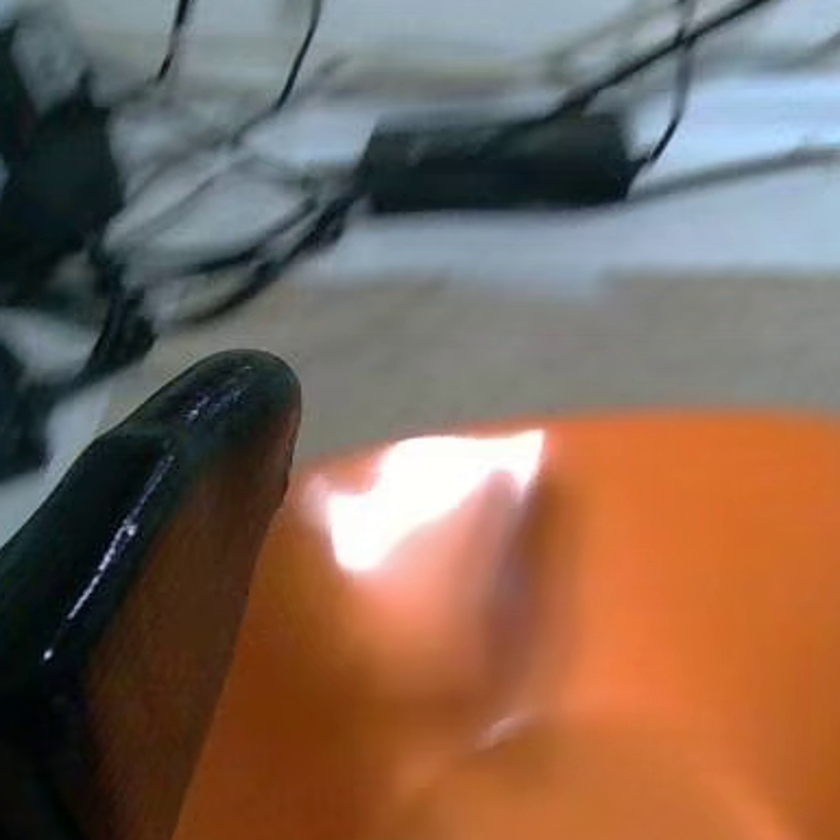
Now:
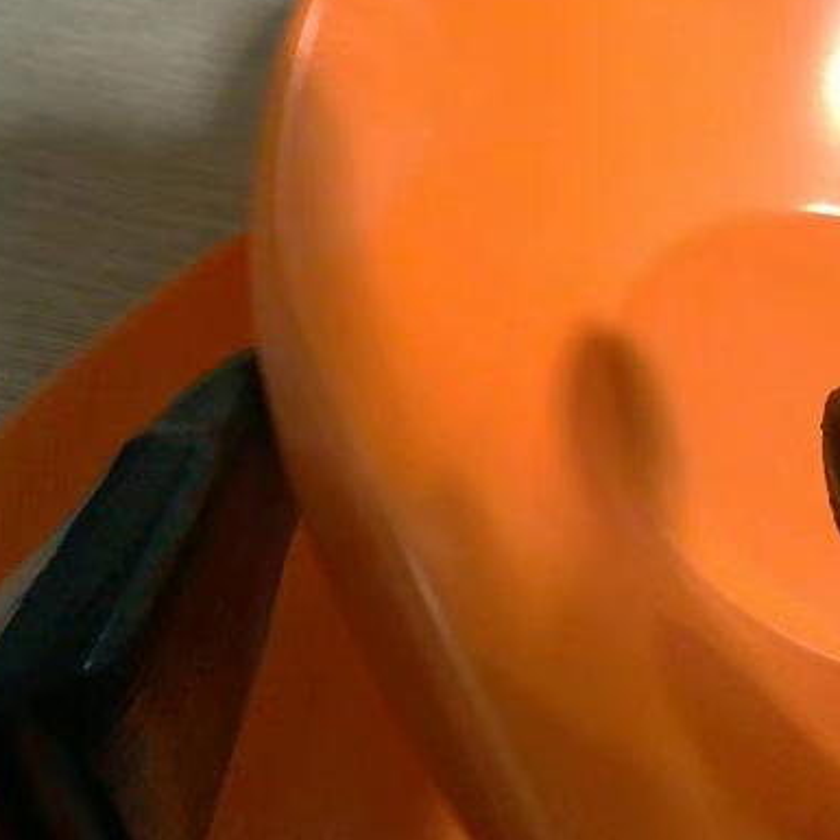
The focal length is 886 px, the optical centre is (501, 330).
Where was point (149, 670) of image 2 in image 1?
on the gripper
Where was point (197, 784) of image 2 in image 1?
on the gripper
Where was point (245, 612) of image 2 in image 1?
on the gripper
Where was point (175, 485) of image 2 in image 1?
on the gripper
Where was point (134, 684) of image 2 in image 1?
on the gripper
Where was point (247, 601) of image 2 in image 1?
on the gripper
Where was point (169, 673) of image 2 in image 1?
on the gripper
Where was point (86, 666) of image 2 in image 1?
on the gripper
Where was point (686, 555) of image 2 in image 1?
out of view
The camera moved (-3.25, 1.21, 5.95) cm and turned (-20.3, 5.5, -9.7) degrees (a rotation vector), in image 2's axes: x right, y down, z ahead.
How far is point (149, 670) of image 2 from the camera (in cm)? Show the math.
In image 1: it moves with the camera, so can't triangulate
Depth ~ 6.3 cm
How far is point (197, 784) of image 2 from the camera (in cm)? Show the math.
In image 1: it moves with the camera, so can't triangulate
Depth ~ 7.0 cm
